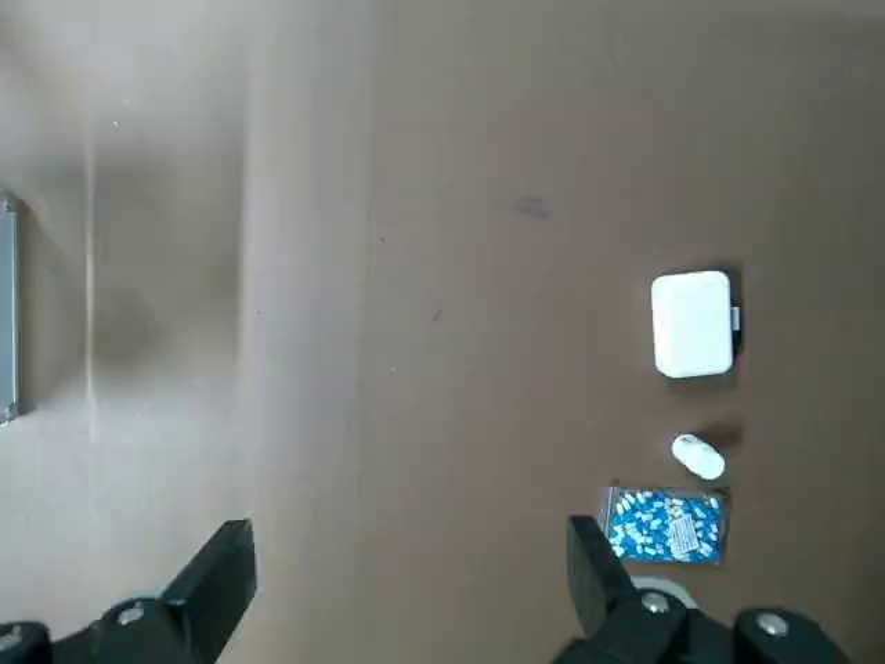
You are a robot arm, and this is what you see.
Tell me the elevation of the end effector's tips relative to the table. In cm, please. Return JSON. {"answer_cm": 42.9}
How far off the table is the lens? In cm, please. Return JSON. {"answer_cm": 57.7}
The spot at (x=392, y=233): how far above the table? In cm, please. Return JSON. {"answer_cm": 0.0}
